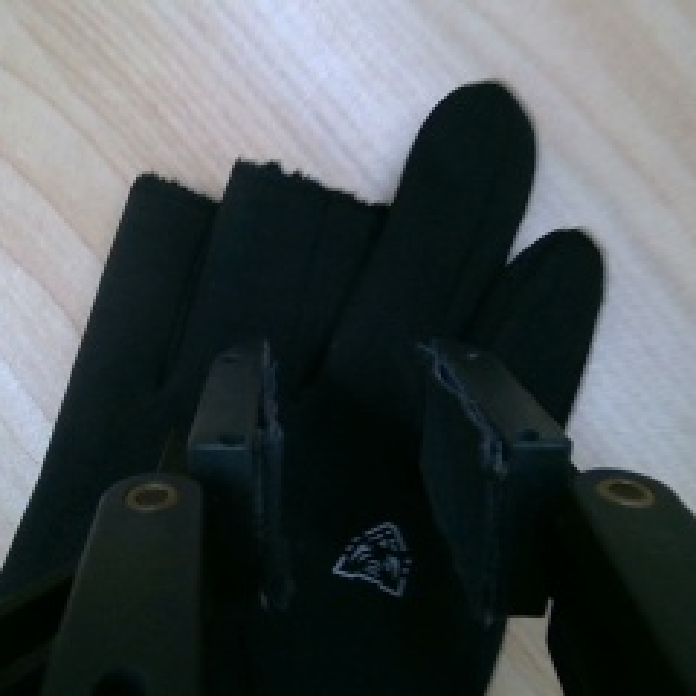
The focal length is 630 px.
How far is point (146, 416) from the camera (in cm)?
12.2
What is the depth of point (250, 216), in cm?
12.3
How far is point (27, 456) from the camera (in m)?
0.135
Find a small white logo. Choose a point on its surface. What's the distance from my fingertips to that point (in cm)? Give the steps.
Where the fingertips would meet: pixel (344, 384), depth ≈ 11.2 cm
Small white logo: pixel (375, 561), depth ≈ 11.8 cm
Forward = object depth − fingertip depth = 11.8 − 11.2 = 0.6 cm
Right of the fingertips ≈ 0.6 cm
Down from the fingertips ≈ 3.4 cm
Total distance = √(forward² + right² + down²) = √(0.6² + 0.6² + 3.4²) = 3.5 cm
